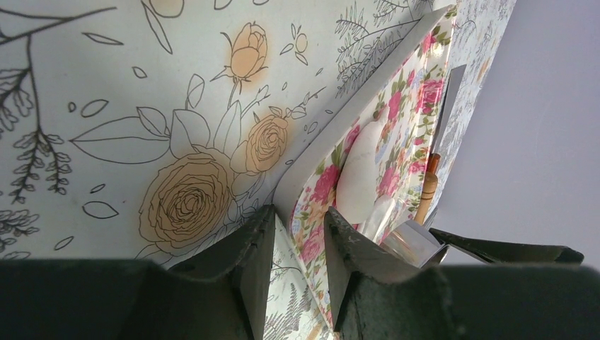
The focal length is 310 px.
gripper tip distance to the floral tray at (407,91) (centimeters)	14.8
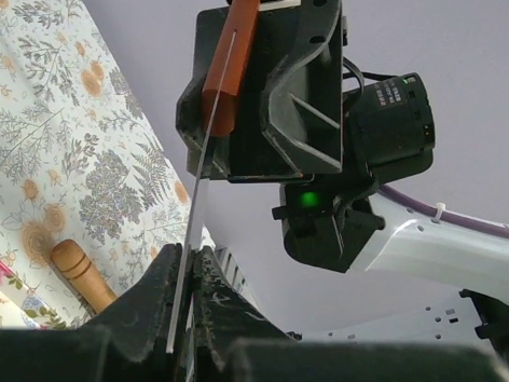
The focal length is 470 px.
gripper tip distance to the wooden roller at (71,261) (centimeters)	31.6
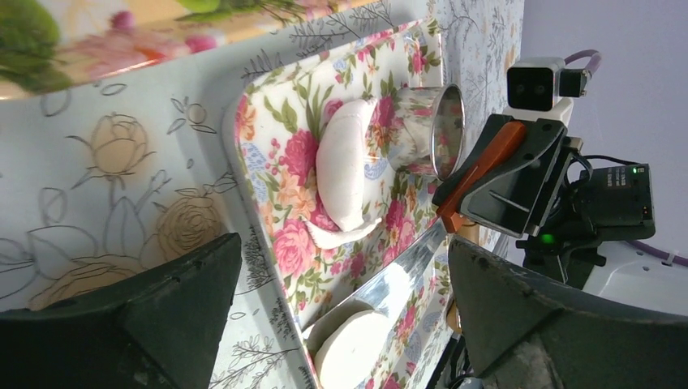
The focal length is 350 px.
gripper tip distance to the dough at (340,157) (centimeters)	4.9
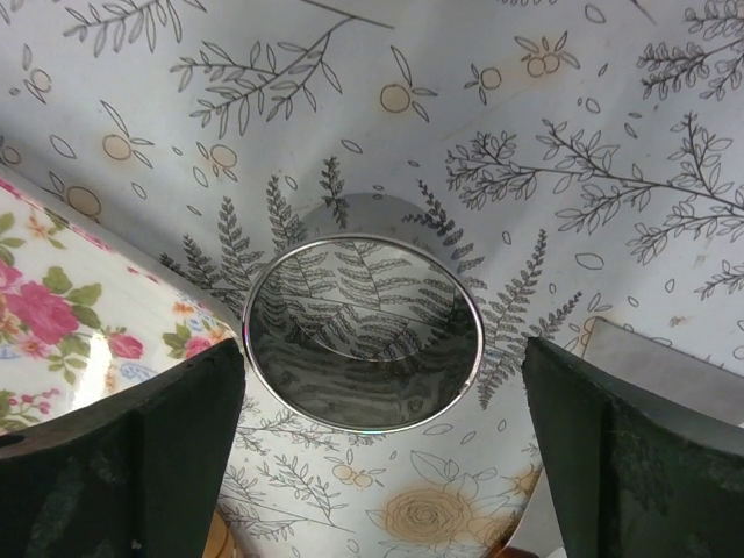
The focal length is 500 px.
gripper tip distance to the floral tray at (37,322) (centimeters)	13.5
